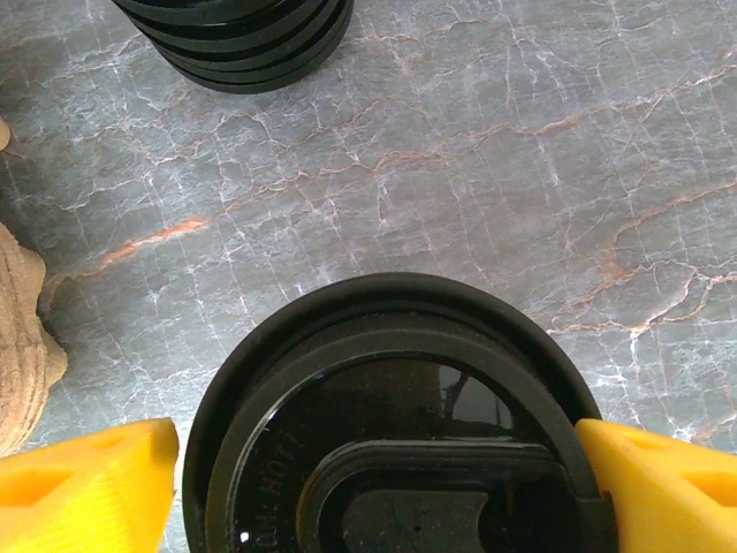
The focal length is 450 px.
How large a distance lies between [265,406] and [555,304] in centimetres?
15.7

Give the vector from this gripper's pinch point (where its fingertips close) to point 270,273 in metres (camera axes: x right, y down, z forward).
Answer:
(-0.047, -0.035, 0.111)

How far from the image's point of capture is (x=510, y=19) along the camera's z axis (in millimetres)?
202

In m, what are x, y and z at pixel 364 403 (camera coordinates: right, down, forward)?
(-0.002, 0.024, 0.081)

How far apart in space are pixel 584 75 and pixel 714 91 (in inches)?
2.26

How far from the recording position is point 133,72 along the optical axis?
20.8 centimetres

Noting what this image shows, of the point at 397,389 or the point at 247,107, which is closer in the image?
the point at 397,389

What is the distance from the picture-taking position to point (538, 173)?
0.200 m

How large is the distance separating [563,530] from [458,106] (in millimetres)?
173

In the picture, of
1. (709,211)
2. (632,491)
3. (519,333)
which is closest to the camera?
(632,491)

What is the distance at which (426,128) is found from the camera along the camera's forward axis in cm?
20.2

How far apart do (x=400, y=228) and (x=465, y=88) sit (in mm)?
70

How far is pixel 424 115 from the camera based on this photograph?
203 millimetres

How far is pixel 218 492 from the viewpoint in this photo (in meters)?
0.081

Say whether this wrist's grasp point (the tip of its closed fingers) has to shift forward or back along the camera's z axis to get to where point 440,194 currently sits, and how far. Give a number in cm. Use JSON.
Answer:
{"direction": "forward", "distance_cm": 10.9}

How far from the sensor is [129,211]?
0.679 ft

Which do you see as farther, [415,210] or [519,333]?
[415,210]

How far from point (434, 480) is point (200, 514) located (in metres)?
0.048

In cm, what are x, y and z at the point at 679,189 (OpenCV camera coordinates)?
(13.6, -3.7, 19.8)

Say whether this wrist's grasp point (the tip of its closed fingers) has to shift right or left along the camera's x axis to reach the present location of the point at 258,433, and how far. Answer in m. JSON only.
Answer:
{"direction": "left", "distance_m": 0.021}

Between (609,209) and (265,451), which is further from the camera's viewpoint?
(609,209)

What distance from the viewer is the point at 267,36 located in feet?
0.497

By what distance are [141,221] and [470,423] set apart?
184mm

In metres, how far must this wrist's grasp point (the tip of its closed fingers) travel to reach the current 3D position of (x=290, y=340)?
0.027

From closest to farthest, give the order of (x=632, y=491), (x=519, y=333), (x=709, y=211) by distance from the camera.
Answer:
(x=632, y=491) < (x=519, y=333) < (x=709, y=211)

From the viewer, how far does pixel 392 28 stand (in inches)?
8.01

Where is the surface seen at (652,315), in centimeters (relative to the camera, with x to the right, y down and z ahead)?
(12.4, 1.9, 19.8)
